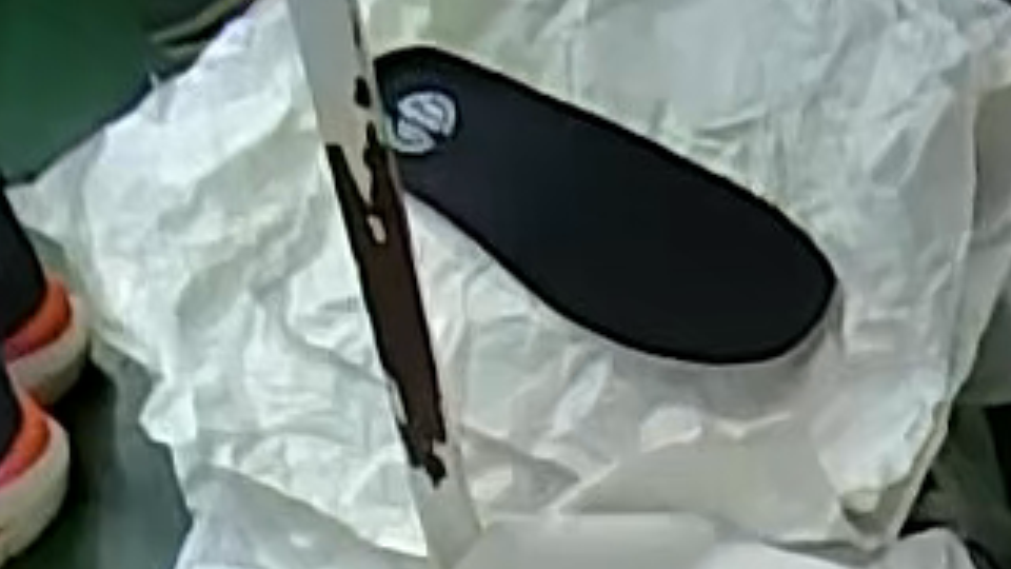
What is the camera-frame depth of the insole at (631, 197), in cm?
90.5
